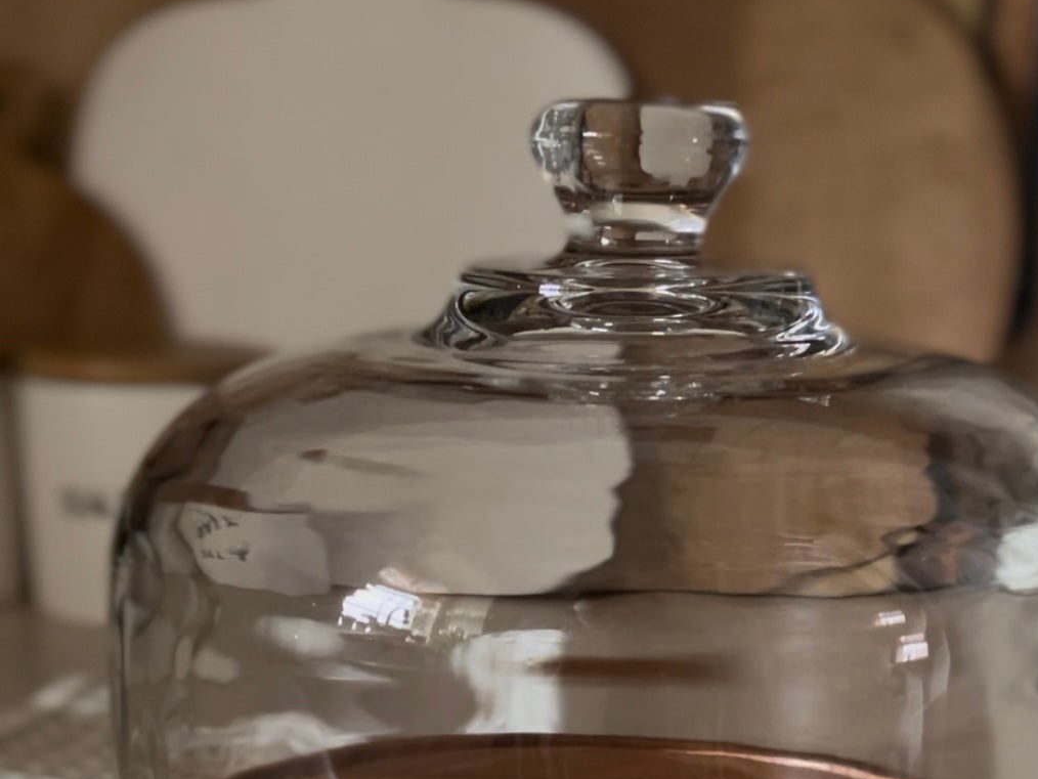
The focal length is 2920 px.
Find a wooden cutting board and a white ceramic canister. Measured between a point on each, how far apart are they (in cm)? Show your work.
Wooden cutting board: at (792, 55), depth ≈ 91.0 cm
White ceramic canister: at (92, 457), depth ≈ 88.5 cm
Difference across the image ≈ 24.9 cm
Depth difference = 91.0 - 88.5 = 2.5 cm
Distance = √(difference across the image² + depth difference²) = √(24.9² + 2.5²) = 25.0 cm
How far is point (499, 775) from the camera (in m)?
0.621
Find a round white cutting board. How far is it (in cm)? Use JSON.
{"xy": [336, 96], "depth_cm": 92.1}
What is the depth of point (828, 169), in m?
0.917
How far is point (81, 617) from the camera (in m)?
0.905
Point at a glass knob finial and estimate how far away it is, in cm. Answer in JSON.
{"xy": [639, 169], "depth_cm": 58.9}
